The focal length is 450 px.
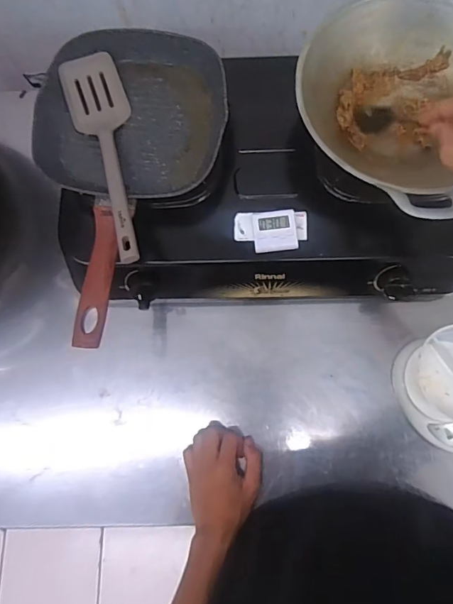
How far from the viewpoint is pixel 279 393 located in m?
0.681

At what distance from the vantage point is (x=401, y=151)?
57.7 centimetres

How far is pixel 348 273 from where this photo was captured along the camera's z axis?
0.704m

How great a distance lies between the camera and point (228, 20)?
89.4 cm

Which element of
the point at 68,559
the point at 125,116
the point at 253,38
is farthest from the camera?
the point at 68,559

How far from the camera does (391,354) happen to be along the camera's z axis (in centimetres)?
68.1

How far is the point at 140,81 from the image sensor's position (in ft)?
1.988

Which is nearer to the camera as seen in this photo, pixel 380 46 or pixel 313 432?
pixel 380 46

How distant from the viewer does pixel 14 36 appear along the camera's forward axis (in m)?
0.952

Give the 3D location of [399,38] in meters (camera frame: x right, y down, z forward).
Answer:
(0.232, -0.353, 0.559)

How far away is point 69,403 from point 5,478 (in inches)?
5.17

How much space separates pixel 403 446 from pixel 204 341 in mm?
320

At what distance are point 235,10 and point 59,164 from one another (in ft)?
1.788

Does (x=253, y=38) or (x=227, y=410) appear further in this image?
(x=253, y=38)

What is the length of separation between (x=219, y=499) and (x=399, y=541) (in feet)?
0.788

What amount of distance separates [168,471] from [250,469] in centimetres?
12.1

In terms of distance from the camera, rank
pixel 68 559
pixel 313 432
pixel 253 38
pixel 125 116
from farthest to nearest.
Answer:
pixel 68 559 → pixel 253 38 → pixel 313 432 → pixel 125 116

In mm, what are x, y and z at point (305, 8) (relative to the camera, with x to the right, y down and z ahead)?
(163, -603, 855)

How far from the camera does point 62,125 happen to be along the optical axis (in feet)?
1.961

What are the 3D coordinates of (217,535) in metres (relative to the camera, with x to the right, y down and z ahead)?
(-0.010, 0.290, 0.603)

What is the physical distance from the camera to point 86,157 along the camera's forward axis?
612mm

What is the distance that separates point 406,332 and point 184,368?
34.2 centimetres

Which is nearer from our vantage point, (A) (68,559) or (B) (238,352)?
(B) (238,352)
